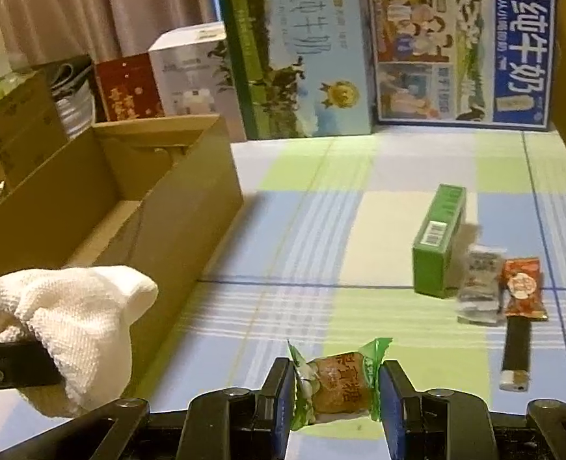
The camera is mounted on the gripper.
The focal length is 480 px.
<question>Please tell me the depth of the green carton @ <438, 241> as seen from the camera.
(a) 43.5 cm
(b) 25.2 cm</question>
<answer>a</answer>
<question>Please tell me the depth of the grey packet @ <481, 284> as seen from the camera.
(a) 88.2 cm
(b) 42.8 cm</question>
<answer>b</answer>
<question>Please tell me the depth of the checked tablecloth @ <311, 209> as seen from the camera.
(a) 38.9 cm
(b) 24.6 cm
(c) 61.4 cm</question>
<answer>c</answer>
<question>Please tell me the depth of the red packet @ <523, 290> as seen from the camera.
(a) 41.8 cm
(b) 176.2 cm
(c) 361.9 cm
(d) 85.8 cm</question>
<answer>a</answer>
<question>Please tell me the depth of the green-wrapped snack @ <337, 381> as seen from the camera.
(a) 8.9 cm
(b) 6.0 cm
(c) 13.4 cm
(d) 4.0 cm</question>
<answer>c</answer>
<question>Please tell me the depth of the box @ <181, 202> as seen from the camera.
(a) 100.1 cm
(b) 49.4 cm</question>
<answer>b</answer>
